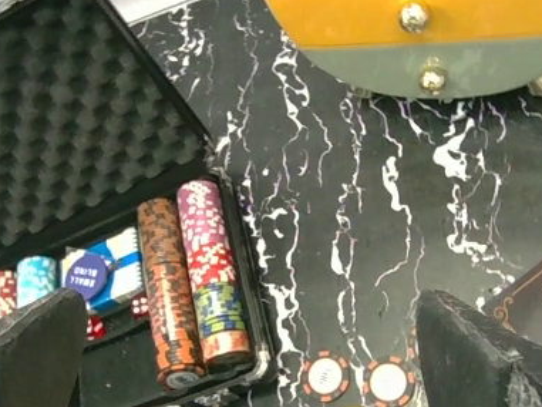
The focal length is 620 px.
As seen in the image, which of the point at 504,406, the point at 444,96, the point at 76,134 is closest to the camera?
the point at 504,406

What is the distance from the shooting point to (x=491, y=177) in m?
0.504

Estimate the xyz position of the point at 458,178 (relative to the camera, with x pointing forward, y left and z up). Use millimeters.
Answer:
(515, -157, 21)

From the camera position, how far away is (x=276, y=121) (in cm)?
61.8

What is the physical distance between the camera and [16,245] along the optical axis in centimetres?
63.4

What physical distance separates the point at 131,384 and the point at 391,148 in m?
0.314

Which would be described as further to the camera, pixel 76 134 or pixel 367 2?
pixel 76 134

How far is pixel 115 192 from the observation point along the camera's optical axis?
1.992ft

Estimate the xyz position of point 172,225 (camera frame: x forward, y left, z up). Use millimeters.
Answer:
(566, 90, -21)

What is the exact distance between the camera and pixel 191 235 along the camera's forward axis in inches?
21.29

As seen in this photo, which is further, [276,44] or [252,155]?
[276,44]

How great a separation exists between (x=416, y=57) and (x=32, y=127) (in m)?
0.329

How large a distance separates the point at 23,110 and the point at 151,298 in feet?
0.631

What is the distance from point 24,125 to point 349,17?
29.0 centimetres

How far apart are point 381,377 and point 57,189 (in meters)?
0.349

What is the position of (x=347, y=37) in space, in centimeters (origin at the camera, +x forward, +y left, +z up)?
(48.5, -6.0, 12.8)

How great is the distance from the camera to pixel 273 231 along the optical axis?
0.566 m

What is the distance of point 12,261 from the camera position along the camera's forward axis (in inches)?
24.88

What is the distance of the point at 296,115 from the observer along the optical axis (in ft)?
2.002

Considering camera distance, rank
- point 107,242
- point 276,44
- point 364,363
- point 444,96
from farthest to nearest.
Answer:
point 276,44
point 107,242
point 444,96
point 364,363

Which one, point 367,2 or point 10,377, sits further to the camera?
point 367,2

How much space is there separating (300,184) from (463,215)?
0.496 ft

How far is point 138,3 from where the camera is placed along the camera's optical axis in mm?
767
